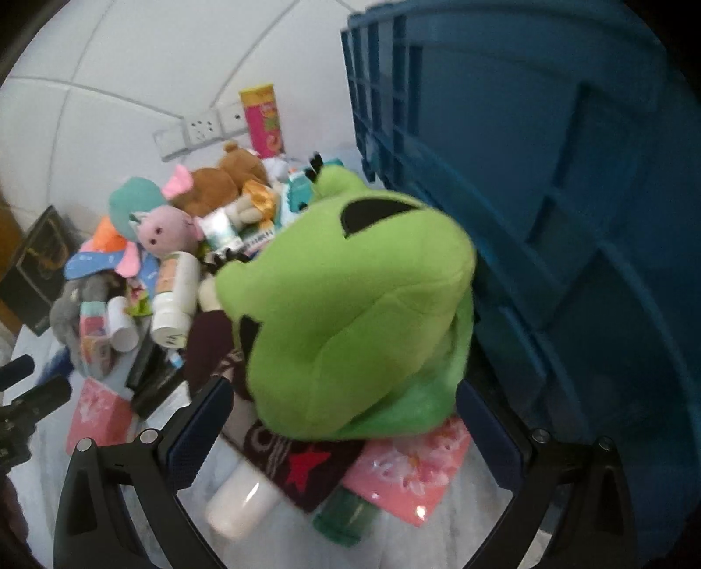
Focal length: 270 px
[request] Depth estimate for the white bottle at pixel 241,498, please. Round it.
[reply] 6 in
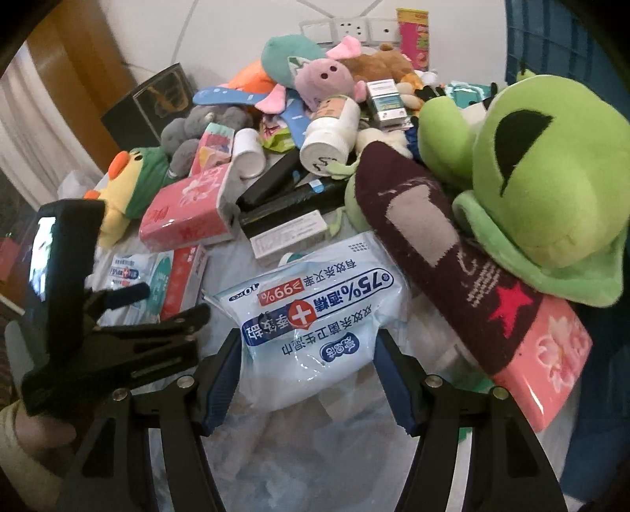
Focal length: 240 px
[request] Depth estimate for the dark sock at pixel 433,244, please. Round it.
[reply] 4 in
